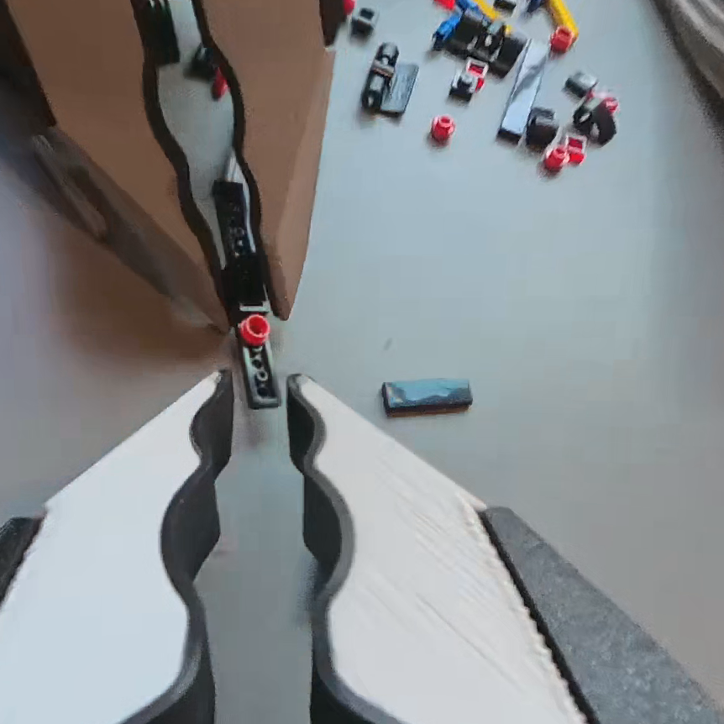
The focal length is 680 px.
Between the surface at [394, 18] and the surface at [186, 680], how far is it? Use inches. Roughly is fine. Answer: About 10 inches
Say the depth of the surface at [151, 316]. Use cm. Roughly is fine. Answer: About 18 centimeters
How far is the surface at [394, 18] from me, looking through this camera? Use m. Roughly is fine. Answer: About 0.27 meters
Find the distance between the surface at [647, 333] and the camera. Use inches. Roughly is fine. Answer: About 9 inches
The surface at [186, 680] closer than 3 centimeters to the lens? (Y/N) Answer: N
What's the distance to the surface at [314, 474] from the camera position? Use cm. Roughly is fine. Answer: About 10 centimeters
